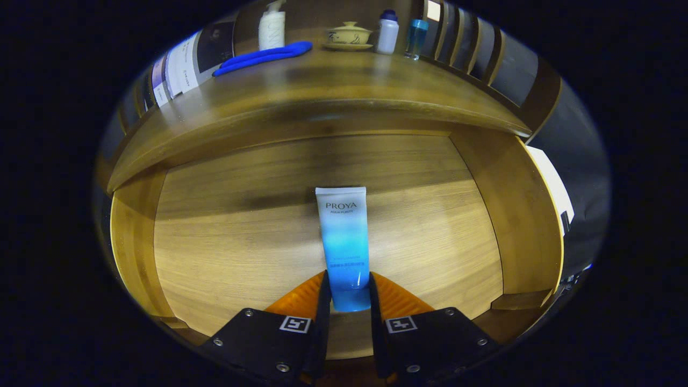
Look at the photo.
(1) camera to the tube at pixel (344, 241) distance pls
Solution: From the lens, the tube at pixel (344, 241) is about 12.4 centimeters away.
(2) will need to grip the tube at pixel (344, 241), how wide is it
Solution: The width of the tube at pixel (344, 241) is 3.3 centimeters.
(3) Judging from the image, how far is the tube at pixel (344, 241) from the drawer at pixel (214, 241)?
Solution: Taking depth into account, the tube at pixel (344, 241) and the drawer at pixel (214, 241) are 15.4 centimeters apart.
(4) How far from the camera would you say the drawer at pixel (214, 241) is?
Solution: The drawer at pixel (214, 241) appears at a camera distance of 15.3 centimeters.
